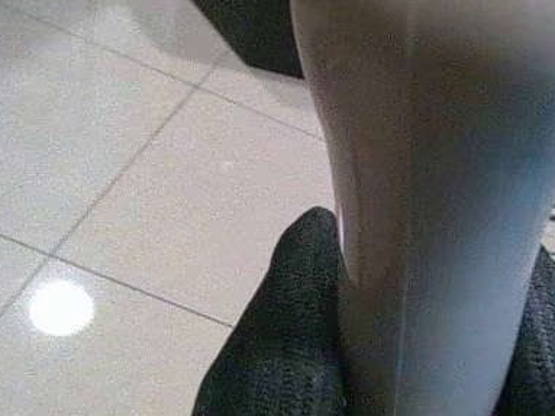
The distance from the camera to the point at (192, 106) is 45.4 in.
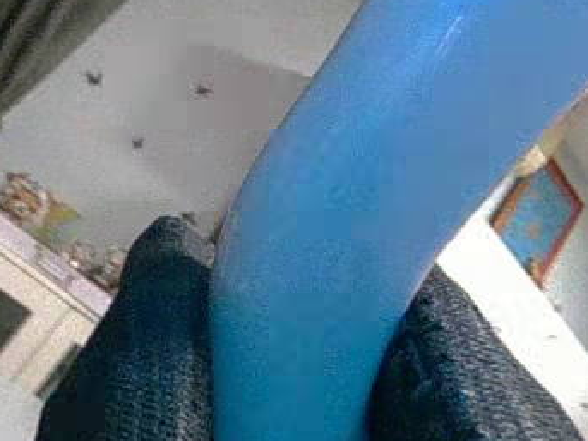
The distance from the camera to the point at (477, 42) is 2.6 in.
